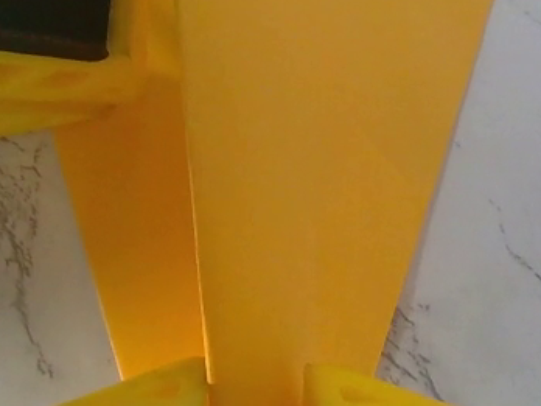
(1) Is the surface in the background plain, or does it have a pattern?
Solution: It is pale with dark, marble-like veins.
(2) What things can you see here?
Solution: Orange-yellow flat-sided object, yellow gripper parts, dark piece, marble-patterned surface
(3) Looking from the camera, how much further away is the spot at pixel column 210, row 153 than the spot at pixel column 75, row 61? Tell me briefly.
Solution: Approximately 3.8 centimetres.
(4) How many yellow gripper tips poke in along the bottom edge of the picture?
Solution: Two yellow tips poke in along the bottom edge.
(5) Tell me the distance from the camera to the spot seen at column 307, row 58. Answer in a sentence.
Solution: Its depth is about 14.3 centimetres.
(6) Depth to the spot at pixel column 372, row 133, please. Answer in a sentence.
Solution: The spot at pixel column 372, row 133 sits about 14.2 centimetres away.
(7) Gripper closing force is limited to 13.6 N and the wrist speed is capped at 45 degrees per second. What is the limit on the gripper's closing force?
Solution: The gripper's closing force is limited to 13.6 N.
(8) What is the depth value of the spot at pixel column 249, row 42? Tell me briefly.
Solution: Depth: 13.7 centimetres.
